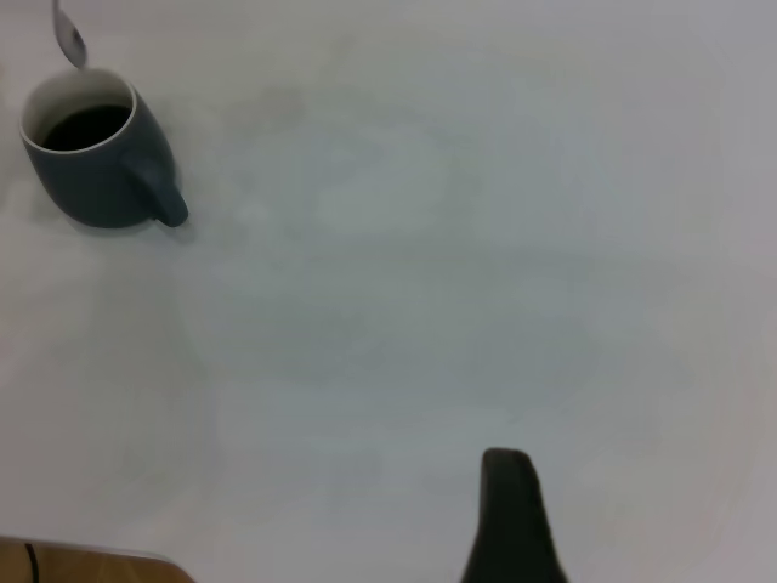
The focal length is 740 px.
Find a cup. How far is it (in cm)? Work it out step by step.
Location: (91, 164)
Edges: (61, 76), (135, 223)
Size in the image = √((135 − 61)² + (223 − 76)²) = 165 px
Physical size ≈ 12.0 cm
Distance = focal length × physical size / size in the image = 740 × 12.0 / 165 = 53.8 cm
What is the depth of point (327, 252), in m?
0.57
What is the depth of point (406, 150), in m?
0.63
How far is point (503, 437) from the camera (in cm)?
50.5
